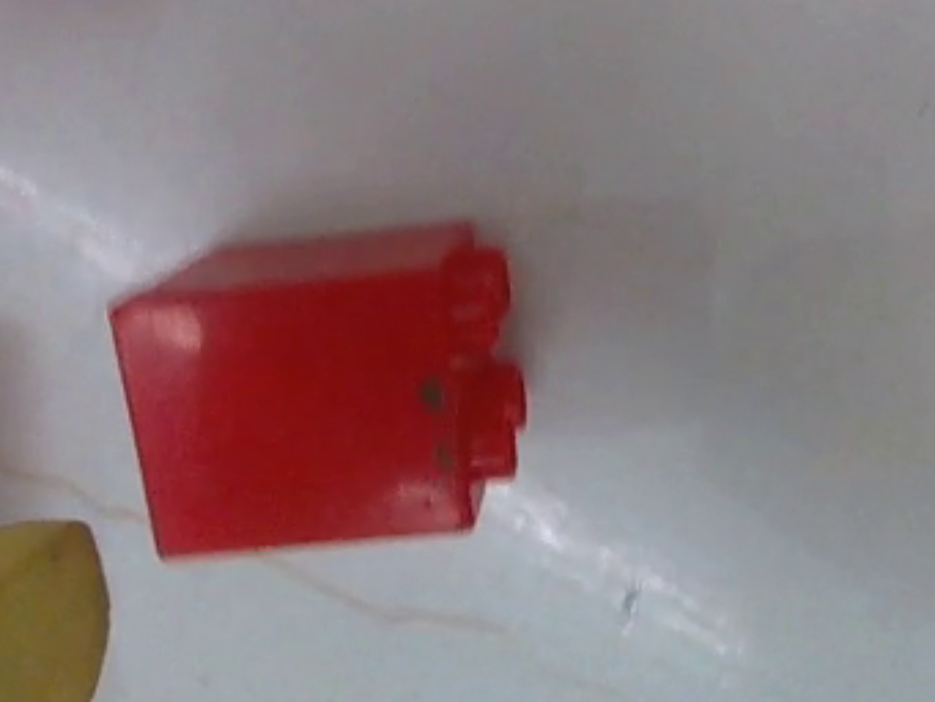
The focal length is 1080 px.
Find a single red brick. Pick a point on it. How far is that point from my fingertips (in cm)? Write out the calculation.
Where the fingertips would meet: at (550, 580), depth: about 9.4 cm
Single red brick: at (319, 385), depth: about 12.2 cm
Ahead = object depth - fingertip depth = 12.2 - 9.4 = 2.8 cm
Right of the fingertips: about -2.6 cm
Down from the fingertips: about -1.2 cm
Straight-line distance = sqrt(ahead^2 + right^2 + down^2) = sqrt(2.8^2 + (-2.6)^2 + (-1.2)^2) = 4.0 cm
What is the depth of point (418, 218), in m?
0.150
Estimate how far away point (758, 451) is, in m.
0.151
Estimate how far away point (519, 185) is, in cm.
14.8
